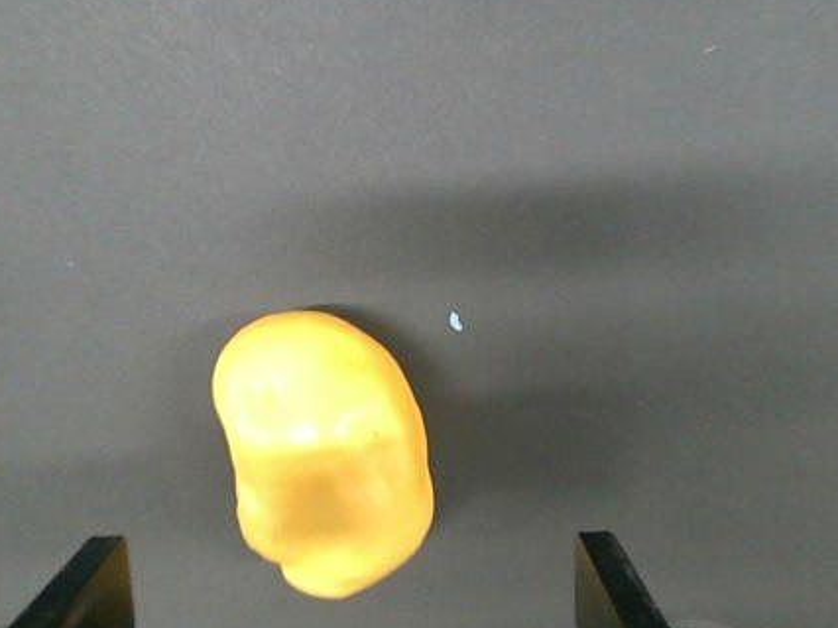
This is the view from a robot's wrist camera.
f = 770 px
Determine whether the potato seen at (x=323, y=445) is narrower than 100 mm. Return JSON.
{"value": true}

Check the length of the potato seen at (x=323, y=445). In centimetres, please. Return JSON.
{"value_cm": 9}

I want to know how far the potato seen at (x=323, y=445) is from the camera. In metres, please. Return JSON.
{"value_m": 0.22}

